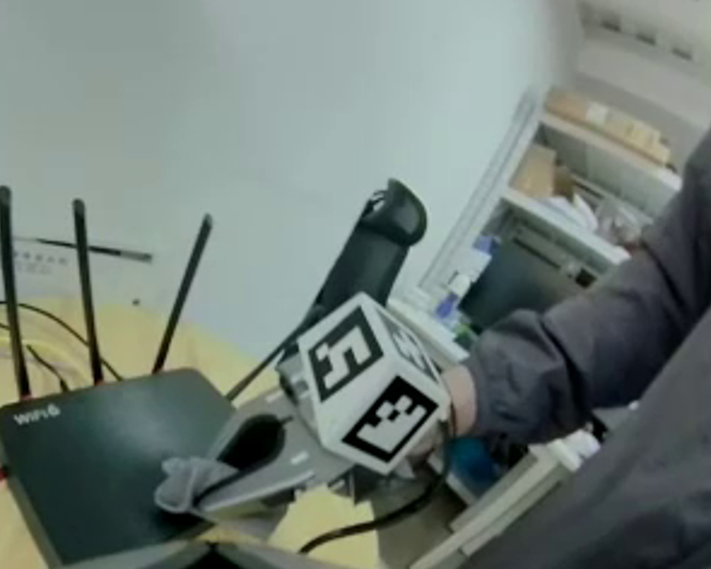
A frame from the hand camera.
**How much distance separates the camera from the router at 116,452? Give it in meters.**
Approximately 0.230 m

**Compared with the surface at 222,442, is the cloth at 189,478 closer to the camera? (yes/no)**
Yes

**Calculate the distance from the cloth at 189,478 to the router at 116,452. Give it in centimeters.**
Approximately 8.0 cm

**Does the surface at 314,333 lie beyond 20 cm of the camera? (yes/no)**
Yes

